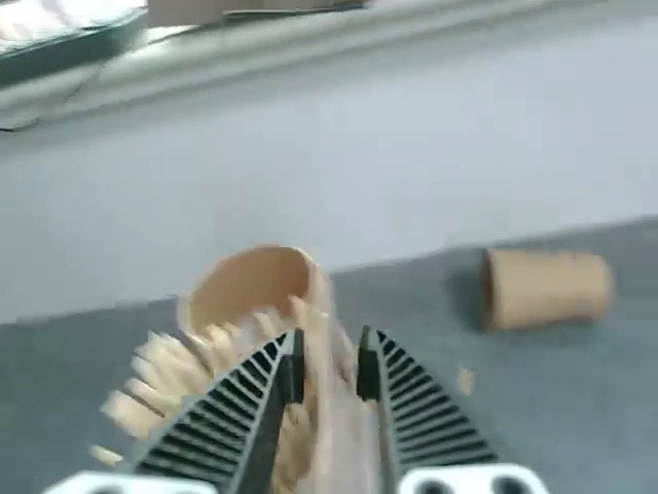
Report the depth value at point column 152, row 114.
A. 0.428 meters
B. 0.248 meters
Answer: A.
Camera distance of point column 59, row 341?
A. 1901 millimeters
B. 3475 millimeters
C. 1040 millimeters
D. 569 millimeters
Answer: D.
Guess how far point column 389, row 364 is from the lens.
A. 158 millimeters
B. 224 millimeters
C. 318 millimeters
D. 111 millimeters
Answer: D.
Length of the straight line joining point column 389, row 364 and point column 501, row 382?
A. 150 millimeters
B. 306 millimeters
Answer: B.
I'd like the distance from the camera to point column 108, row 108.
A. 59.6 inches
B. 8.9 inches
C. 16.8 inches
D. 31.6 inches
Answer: C.
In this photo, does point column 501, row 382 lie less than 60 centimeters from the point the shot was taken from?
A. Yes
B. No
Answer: A.
